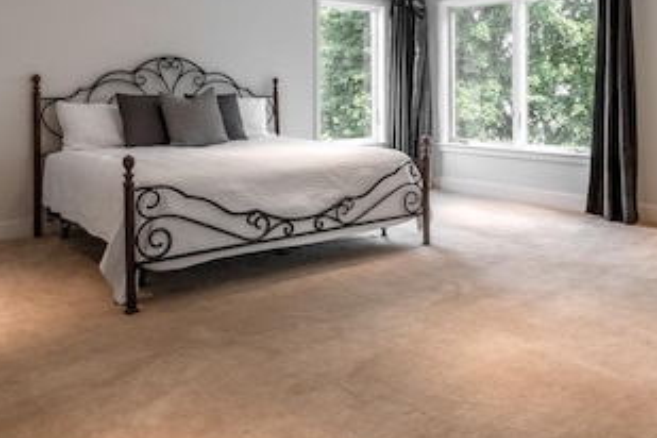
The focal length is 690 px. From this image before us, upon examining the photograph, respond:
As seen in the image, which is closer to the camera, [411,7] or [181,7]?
[181,7]

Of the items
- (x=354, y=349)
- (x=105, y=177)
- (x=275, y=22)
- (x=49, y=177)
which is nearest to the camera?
(x=354, y=349)

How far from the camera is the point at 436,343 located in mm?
3016

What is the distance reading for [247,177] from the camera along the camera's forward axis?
12.9 feet

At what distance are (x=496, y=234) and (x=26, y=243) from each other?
10.9ft

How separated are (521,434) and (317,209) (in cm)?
220

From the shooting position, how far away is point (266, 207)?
3988 millimetres

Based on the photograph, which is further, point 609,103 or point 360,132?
point 360,132

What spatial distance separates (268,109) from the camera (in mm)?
6282

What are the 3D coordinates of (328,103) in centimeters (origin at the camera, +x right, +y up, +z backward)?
(1, 119, -689)

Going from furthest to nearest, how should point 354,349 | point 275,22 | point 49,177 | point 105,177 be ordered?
point 275,22 → point 49,177 → point 105,177 → point 354,349

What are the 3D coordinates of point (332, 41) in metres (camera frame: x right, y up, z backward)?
(0.05, 1.82, -6.85)

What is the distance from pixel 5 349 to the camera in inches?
121

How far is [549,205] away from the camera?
6.12 meters

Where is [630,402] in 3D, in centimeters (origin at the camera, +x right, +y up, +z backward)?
(106, -63, -243)

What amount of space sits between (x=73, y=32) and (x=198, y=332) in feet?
10.1

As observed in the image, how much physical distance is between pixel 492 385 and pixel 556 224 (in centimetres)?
308

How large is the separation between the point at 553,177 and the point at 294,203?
300 centimetres

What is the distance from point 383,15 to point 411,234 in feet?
9.86

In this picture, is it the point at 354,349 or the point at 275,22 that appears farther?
the point at 275,22

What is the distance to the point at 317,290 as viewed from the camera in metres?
3.81

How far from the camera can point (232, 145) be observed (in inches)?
205

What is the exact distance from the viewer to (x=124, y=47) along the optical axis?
544 centimetres
